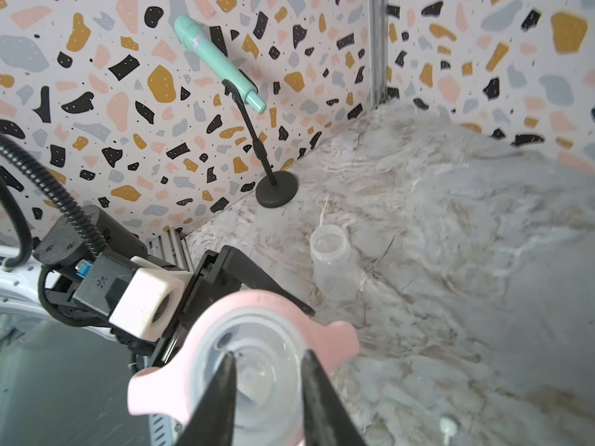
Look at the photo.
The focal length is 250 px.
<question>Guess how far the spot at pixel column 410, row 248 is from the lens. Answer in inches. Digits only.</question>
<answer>19.1</answer>
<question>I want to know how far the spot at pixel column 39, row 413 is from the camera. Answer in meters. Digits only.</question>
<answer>0.460</answer>
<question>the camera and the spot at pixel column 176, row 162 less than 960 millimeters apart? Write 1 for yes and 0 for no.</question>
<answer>1</answer>
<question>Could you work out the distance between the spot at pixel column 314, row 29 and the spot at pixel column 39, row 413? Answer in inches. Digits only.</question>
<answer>39.1</answer>
